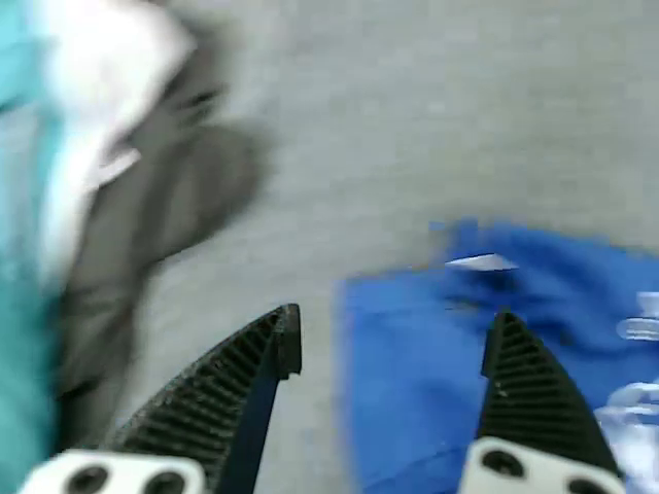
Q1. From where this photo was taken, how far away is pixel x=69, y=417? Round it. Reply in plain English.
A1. Roughly 9 inches.

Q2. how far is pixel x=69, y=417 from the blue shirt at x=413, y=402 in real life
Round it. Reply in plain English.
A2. It's about 7 inches.

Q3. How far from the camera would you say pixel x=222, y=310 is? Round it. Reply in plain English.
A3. 10 inches, roughly.

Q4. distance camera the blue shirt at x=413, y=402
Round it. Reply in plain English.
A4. Roughly 10 inches.

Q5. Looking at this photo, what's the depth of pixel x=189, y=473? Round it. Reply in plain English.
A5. Maybe 3 inches.

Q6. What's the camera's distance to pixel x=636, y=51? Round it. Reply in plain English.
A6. Its depth is about 10 inches.

